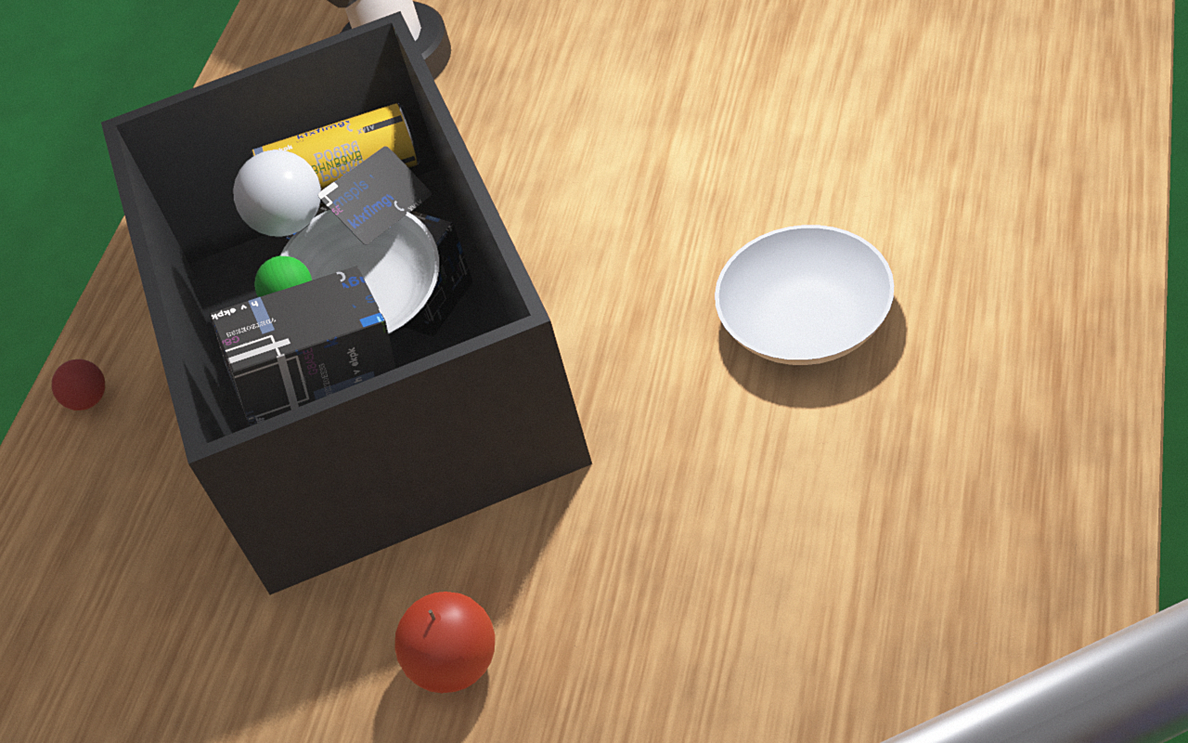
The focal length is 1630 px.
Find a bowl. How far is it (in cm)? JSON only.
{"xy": [805, 293], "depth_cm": 130.5}
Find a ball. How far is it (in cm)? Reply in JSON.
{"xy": [78, 384], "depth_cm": 133.2}
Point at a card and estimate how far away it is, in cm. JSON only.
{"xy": [374, 195], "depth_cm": 127.5}
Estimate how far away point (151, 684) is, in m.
1.183
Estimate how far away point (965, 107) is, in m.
1.411
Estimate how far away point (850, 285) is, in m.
1.296
